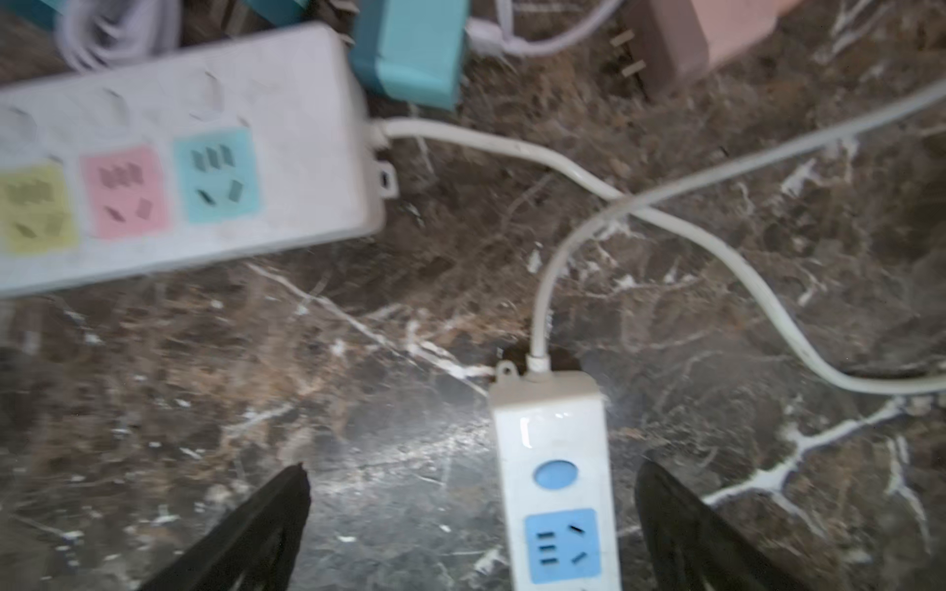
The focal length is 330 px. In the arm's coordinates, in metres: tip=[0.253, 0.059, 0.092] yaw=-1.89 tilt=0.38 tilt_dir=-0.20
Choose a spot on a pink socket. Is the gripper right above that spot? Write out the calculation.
Pink socket: at (123, 175)
Where the gripper would land: (476, 377)
Gap right in the image: about -0.154 m
Gap up in the image: about 0.093 m
Image right, in the arm's axes = (cos(yaw), sin(yaw)) = (cos(-1.89), sin(-1.89)) = (-0.314, -0.949)
Image up, in the arm's axes = (-sin(yaw), cos(yaw)) = (0.949, -0.314)
Move = gap right * image right + gap up * image up = -0.154 * (-0.314, -0.949) + 0.093 * (0.949, -0.314) = (0.137, 0.117) m
New position = tip + move = (0.253, 0.059) + (0.137, 0.117) = (0.390, 0.176) m
Distance to move = sqrt(0.137^2 + 0.117^2) = 0.180 m
Lined up (within 0.02 m)? 0.180 >= 0.02, so no
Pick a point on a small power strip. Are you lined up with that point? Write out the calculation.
Small power strip: at (547, 413)
Where the gripper would land: (476, 377)
Gap right in the image: about 0.033 m
Gap up in the image: about -0.006 m
Image right, in the arm's axes = (cos(yaw), sin(yaw)) = (cos(-1.89), sin(-1.89)) = (-0.314, -0.949)
Image up, in the arm's axes = (-sin(yaw), cos(yaw)) = (0.949, -0.314)
Move = gap right * image right + gap up * image up = 0.033 * (-0.314, -0.949) + (-0.006) * (0.949, -0.314) = (-0.016, -0.029) m
New position = tip + move = (0.253, 0.059) + (-0.016, -0.029) = (0.237, 0.030) m
Distance to move = sqrt((-0.016)^2 + (-0.029)^2) = 0.033 m
Lined up (within 0.02 m)? 0.033 >= 0.02, so no
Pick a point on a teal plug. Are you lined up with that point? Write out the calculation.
Teal plug: at (405, 58)
Where the gripper would land: (476, 377)
Gap right in the image: about -0.030 m
Gap up in the image: about 0.139 m
Image right, in the arm's axes = (cos(yaw), sin(yaw)) = (cos(-1.89), sin(-1.89)) = (-0.314, -0.949)
Image up, in the arm's axes = (-sin(yaw), cos(yaw)) = (0.949, -0.314)
Move = gap right * image right + gap up * image up = -0.030 * (-0.314, -0.949) + 0.139 * (0.949, -0.314) = (0.141, -0.015) m
New position = tip + move = (0.253, 0.059) + (0.141, -0.015) = (0.394, 0.044) m
Distance to move = sqrt(0.141^2 + (-0.015)^2) = 0.142 m
Lined up (within 0.02 m)? 0.142 >= 0.02, so no
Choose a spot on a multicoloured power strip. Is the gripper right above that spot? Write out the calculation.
Multicoloured power strip: at (198, 156)
Where the gripper would land: (476, 377)
Gap right in the image: about -0.121 m
Gap up in the image: about 0.101 m
Image right, in the arm's axes = (cos(yaw), sin(yaw)) = (cos(-1.89), sin(-1.89)) = (-0.314, -0.949)
Image up, in the arm's axes = (-sin(yaw), cos(yaw)) = (0.949, -0.314)
Move = gap right * image right + gap up * image up = -0.121 * (-0.314, -0.949) + 0.101 * (0.949, -0.314) = (0.134, 0.083) m
New position = tip + move = (0.253, 0.059) + (0.134, 0.083) = (0.387, 0.142) m
Distance to move = sqrt(0.134^2 + 0.083^2) = 0.158 m
Lined up (within 0.02 m)? 0.158 >= 0.02, so no
